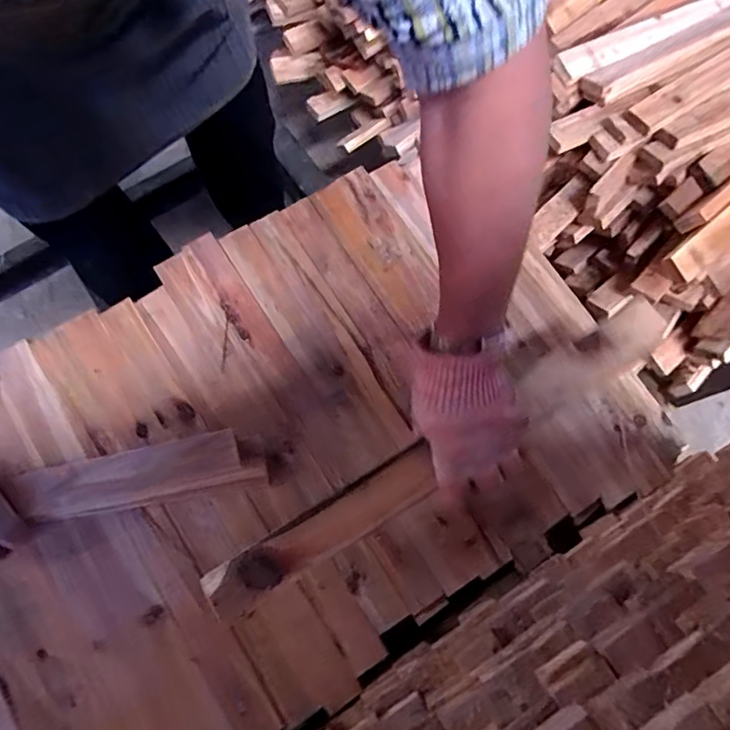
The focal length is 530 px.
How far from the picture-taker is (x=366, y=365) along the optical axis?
24.19 inches

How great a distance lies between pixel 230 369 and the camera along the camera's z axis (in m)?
0.607

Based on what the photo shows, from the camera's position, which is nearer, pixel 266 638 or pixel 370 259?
pixel 266 638

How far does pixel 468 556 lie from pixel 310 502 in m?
0.178

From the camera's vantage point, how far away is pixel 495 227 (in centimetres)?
33.7

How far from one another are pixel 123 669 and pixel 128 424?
0.245m

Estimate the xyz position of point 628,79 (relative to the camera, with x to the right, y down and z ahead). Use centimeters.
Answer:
(33.9, -36.7, 68.7)

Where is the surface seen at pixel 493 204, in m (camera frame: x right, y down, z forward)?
(0.079, -0.099, 0.330)

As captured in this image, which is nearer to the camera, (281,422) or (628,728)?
(628,728)

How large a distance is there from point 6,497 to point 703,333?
84.1 cm

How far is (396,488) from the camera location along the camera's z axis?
44.9 cm

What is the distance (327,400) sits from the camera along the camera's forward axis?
60.3 centimetres

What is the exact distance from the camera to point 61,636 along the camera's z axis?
534 millimetres

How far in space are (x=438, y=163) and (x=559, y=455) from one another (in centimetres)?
38.4

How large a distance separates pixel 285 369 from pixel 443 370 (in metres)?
0.254

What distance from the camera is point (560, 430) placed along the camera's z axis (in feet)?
1.979

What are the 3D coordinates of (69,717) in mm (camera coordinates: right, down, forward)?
(-286, 340, 516)

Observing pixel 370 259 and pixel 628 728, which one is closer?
pixel 628 728

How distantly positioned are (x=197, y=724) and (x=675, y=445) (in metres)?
0.577

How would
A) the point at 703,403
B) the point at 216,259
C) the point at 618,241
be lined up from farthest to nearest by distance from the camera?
1. the point at 703,403
2. the point at 618,241
3. the point at 216,259

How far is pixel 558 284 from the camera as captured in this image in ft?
2.103

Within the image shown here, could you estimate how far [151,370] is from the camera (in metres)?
0.609

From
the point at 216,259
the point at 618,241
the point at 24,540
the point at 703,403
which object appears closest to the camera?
the point at 24,540
